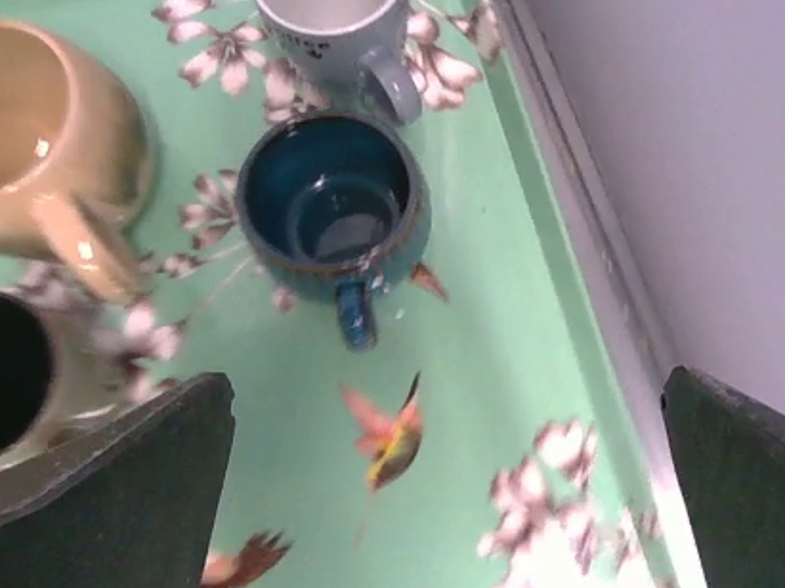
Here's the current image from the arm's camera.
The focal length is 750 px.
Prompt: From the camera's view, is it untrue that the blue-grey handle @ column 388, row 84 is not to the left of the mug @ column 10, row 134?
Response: no

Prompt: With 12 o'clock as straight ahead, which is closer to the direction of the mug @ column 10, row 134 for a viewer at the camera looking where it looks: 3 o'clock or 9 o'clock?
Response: 9 o'clock

